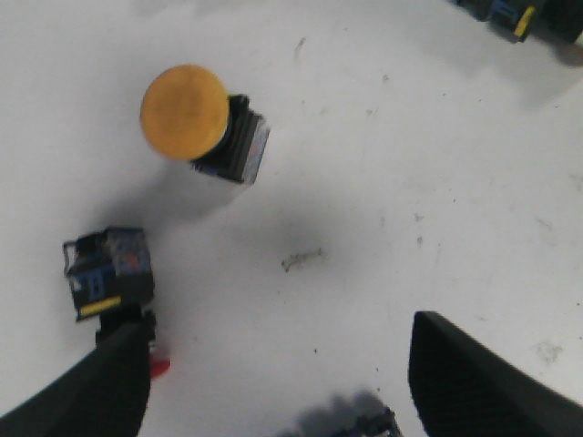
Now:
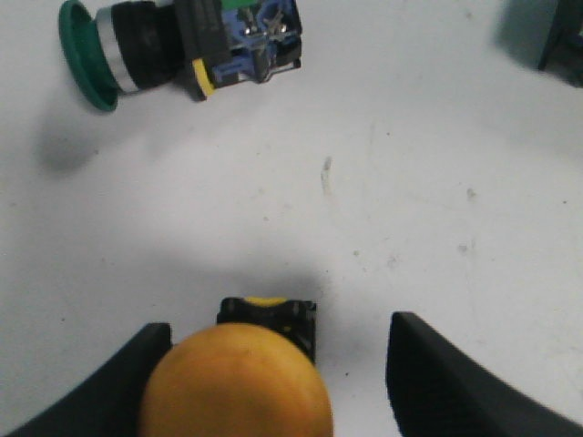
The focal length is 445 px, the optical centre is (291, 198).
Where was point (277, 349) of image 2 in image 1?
[211, 78]
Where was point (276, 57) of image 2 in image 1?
out of view
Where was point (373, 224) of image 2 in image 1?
[320, 85]
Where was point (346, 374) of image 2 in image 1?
[277, 173]
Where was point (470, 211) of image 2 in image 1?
[383, 89]
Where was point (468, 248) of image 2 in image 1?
[374, 113]
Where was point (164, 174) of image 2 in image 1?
[200, 28]
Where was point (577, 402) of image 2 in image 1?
[412, 221]
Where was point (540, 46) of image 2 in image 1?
out of view
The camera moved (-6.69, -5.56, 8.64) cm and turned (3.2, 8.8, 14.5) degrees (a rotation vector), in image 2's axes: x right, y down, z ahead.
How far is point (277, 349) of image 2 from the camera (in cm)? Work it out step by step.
In image 1: (211, 78)
Lens distortion: small
With the camera's turn undone = (211, 78) rotated by (-3.2, -8.8, -14.5) degrees = (114, 133)
Disparity in y = 133 − 349 = -216 px
Pixels from centre = 133 − 198 = -65 px
Depth = (focal length × move down − pixels from centre × move ahead) / disparity = (445 × (-5.56) − (-65) × 8.64) / (-216) = (-2474.2 − (-561.6)) / (-216) = -1912.6 / (-216) = 8.9 cm
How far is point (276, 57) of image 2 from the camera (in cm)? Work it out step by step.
In image 1: out of view, so can't triangulate
Depth by eye ≈ 15.6 cm
